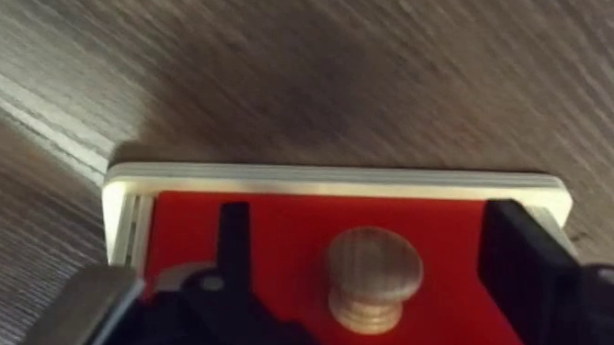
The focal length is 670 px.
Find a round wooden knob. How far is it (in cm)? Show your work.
Location: (374, 273)
Opposite edges: (373, 227), (373, 335)
Apparent size = 335 - 227 = 108 px
Physical size: about 3.0 cm
Distance from the camera = focal length * physical size / apparent size = 670 * 3.0 / 108 = 18.6 cm
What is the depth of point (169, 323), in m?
0.117
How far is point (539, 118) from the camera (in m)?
0.210
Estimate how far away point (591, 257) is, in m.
0.248
